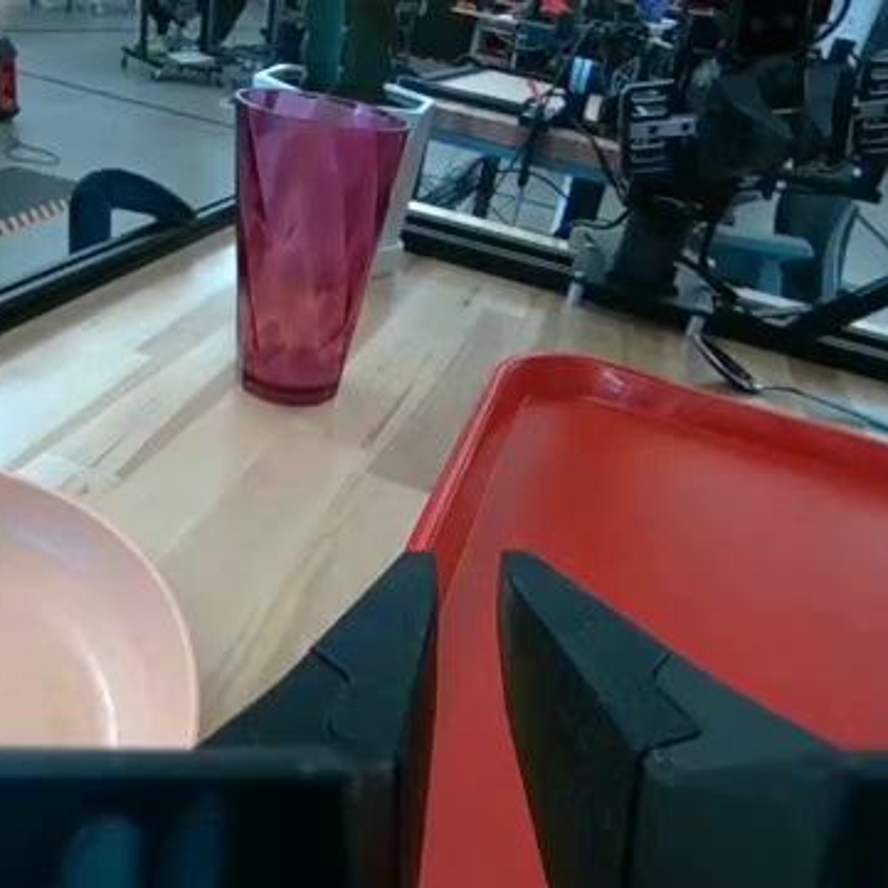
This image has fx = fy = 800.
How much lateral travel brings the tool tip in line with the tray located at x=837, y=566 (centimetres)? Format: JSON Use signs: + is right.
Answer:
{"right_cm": 21.8}
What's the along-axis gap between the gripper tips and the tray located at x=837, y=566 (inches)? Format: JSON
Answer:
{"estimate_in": 10.9}
